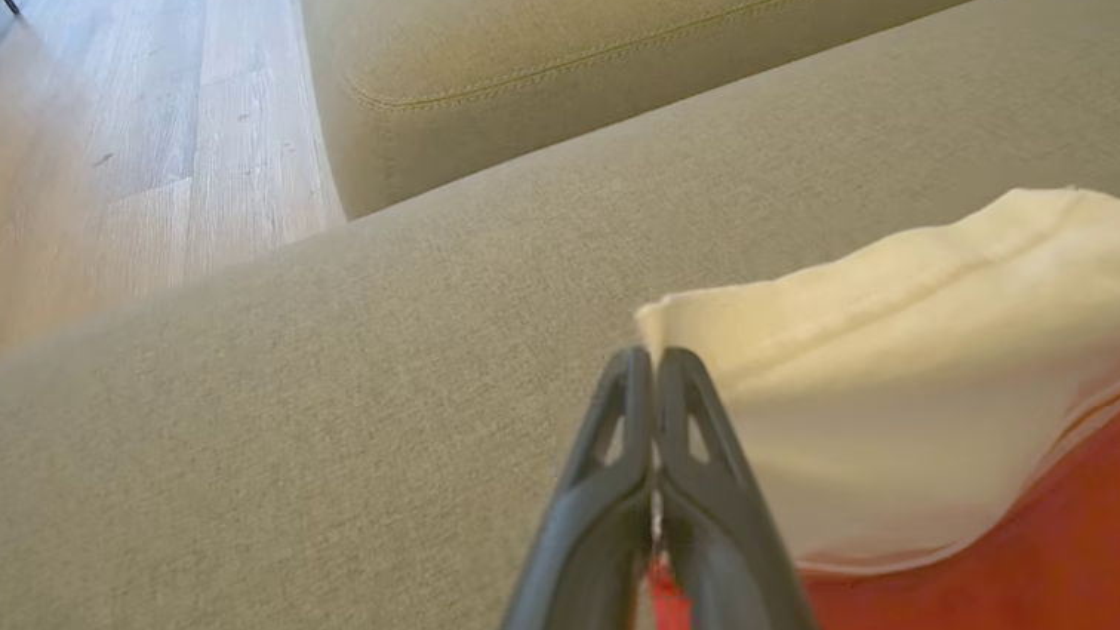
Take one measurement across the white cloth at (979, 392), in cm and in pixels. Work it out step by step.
True span ≈ 6.1 cm
Endpoints: (930, 227), (1013, 502)
Apparent span = √((1013 - 930)² + (502 - 227)²) = 287 px
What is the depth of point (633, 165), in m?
0.338
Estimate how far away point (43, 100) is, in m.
1.335
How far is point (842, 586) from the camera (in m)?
0.178
